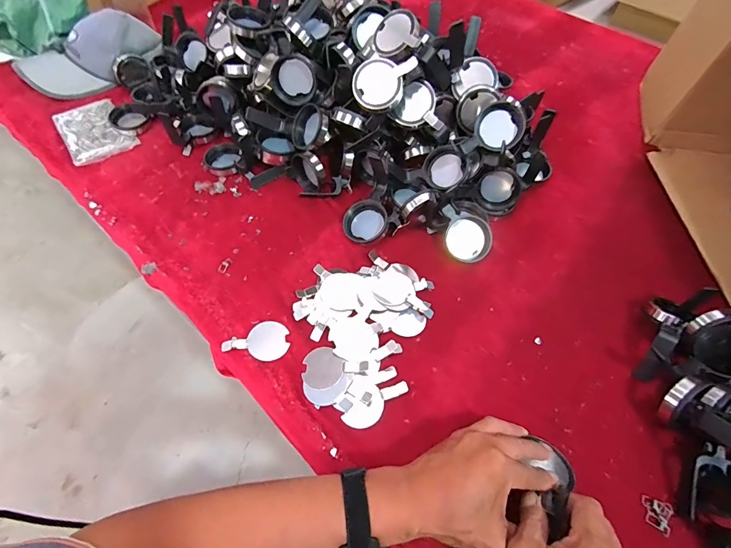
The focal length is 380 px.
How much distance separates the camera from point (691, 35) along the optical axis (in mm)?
640

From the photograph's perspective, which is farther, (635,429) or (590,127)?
(590,127)

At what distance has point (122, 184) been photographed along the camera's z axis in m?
0.614

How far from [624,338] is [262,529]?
1.587 feet

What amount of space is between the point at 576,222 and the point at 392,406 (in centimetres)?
41.8

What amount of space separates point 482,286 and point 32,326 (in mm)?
1324

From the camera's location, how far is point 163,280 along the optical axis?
0.528m

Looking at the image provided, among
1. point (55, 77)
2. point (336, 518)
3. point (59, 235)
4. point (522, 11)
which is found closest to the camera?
point (336, 518)

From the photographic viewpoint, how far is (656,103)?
67.4 cm

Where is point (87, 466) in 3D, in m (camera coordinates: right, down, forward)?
(-0.739, 0.513, 1.000)

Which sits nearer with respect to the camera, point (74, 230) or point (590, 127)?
point (590, 127)

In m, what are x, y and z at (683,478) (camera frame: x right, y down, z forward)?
(0.337, 0.217, 0.400)

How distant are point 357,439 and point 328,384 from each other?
2.82 inches

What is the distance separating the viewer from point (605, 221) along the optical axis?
1.999 feet

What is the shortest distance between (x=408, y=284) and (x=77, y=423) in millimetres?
1080

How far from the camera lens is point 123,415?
41.82 inches

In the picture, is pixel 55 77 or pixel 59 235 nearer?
pixel 55 77

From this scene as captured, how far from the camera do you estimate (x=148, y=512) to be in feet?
0.992

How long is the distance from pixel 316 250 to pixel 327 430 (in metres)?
0.253

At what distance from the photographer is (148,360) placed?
1127mm

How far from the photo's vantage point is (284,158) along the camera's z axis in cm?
61.5

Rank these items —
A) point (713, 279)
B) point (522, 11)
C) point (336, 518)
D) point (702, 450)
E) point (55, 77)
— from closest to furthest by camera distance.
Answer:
point (336, 518) < point (702, 450) < point (713, 279) < point (55, 77) < point (522, 11)

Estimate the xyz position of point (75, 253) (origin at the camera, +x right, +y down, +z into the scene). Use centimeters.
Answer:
(-105.3, -7.4, 136.7)
